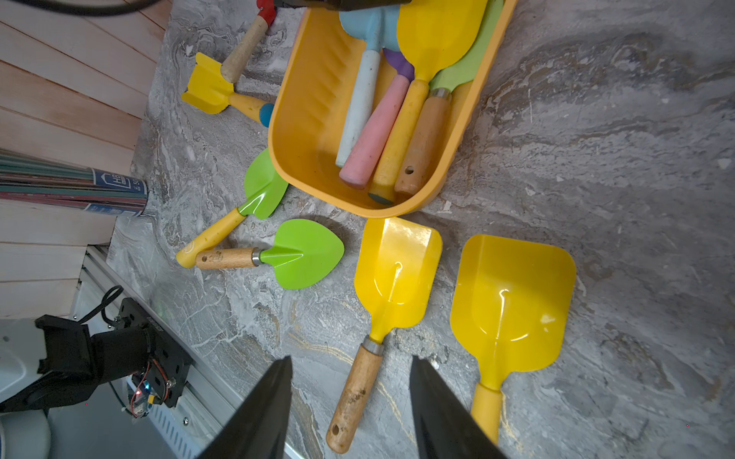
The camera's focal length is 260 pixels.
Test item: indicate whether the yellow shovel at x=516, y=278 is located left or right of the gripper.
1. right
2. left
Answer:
1.
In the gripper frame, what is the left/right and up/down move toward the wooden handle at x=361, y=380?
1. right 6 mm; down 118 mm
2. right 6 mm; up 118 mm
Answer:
1.
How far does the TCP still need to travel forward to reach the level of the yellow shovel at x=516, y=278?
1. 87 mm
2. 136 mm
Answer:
1.
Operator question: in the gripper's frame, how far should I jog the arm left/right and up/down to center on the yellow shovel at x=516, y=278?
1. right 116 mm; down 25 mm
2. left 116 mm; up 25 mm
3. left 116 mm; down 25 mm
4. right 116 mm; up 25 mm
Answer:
1.
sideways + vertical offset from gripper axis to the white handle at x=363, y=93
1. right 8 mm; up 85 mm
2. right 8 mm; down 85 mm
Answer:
1.
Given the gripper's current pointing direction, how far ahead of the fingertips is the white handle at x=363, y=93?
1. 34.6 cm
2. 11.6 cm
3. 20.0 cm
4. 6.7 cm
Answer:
3.
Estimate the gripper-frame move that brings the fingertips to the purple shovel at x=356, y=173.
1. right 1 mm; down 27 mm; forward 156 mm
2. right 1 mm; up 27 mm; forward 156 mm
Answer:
2.
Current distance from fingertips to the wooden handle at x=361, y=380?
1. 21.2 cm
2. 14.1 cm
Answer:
2.
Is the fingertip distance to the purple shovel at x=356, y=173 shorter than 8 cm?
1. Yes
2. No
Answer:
2.
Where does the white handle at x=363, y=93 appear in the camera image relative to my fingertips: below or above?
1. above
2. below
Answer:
1.
